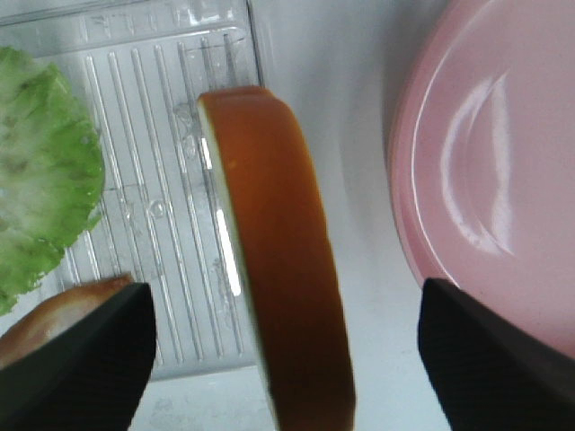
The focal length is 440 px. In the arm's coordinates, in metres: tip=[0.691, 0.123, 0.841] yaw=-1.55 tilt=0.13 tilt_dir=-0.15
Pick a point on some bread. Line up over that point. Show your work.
Bread: pixel (256, 143)
Where the gripper would land: (285, 312)
Offset right in the image ≈ -0.008 m
Offset up in the image ≈ 0.048 m
Image right, in the arm's axes = (cos(yaw), sin(yaw)) = (cos(-1.55), sin(-1.55)) = (0.021, -1.000)
Image up, in the arm's axes = (-sin(yaw), cos(yaw)) = (1.000, 0.021)
Move = offset right * image right + offset up * image up = -0.008 * (0.021, -1.000) + 0.048 * (1.000, 0.021) = (0.048, 0.009) m
Target = tip + move = (0.691, 0.123) + (0.048, 0.009) = (0.739, 0.132) m
Distance to move = sqrt(0.048^2 + 0.009^2) = 0.049 m
Lined up before moving (within 0.02 m)? 0.049 >= 0.02, so no
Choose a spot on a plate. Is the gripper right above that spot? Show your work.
Plate: pixel (482, 154)
Where the gripper would land: (285, 312)
Offset right in the image ≈ 0.098 m
Offset up in the image ≈ 0.030 m
Image right, in the arm's axes = (cos(yaw), sin(yaw)) = (cos(-1.55), sin(-1.55)) = (0.021, -1.000)
Image up, in the arm's axes = (-sin(yaw), cos(yaw)) = (1.000, 0.021)
Move = offset right * image right + offset up * image up = 0.098 * (0.021, -1.000) + 0.030 * (1.000, 0.021) = (0.032, -0.097) m
Target = tip + move = (0.691, 0.123) + (0.032, -0.097) = (0.723, 0.026) m
Distance to move = sqrt(0.032^2 + (-0.097)^2) = 0.102 m
Lined up (within 0.02 m)? 0.102 >= 0.02, so no
